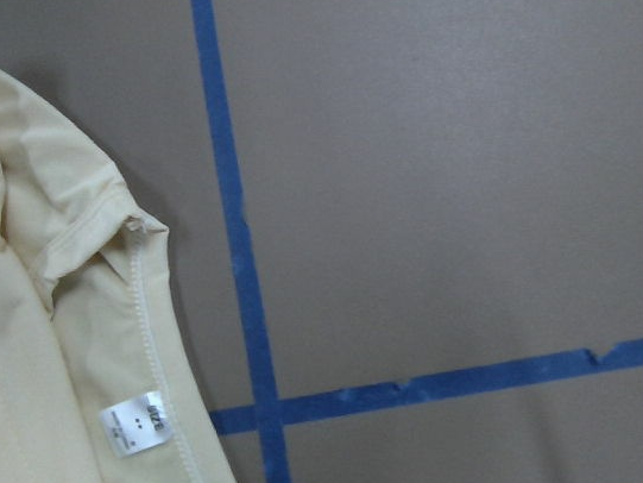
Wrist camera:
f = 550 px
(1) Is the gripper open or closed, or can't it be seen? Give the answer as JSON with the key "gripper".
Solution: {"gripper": "not visible"}
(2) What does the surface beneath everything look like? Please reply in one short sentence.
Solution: It is a plain, smooth, grayish-brown surface with strips of blue tape on it.
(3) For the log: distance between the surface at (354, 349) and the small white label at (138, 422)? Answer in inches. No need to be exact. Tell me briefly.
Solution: Around 4 inches.
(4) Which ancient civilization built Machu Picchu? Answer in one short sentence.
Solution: Machu Picchu was built by the Inca.
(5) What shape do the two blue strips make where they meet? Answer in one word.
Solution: Cross
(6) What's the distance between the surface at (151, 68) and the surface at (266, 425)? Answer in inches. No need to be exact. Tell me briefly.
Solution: Straight line: 7 inches.
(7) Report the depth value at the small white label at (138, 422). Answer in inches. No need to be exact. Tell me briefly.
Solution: Around 9 inches.
